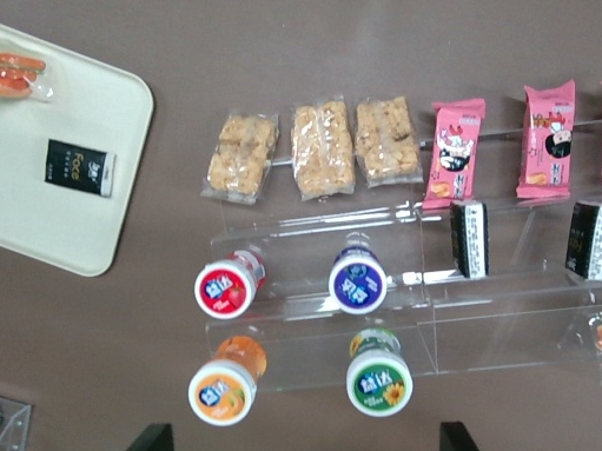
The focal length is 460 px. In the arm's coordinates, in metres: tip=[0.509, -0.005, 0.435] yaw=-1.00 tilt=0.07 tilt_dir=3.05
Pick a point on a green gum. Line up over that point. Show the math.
Green gum: at (379, 383)
Going straight down, the gripper lands at: (343, 274)
Gap right in the image ≈ 0.030 m
Gap up in the image ≈ -0.081 m
Image right, in the arm's axes = (cos(yaw), sin(yaw)) = (cos(-1.00), sin(-1.00)) = (0.540, -0.841)
Image up, in the arm's axes = (-sin(yaw), cos(yaw)) = (0.841, 0.540)
Move = gap right × image right + gap up × image up = 0.030 × (0.540, -0.841) + (-0.081) × (0.841, 0.540) = (-0.052, -0.069) m
Target = tip + move = (0.509, -0.005) + (-0.052, -0.069) = (0.457, -0.074) m
Length of the move = √((-0.052)² + (-0.069)²) = 0.086 m
Lined up already (within 0.02 m)? 0.086 ≥ 0.02, so no
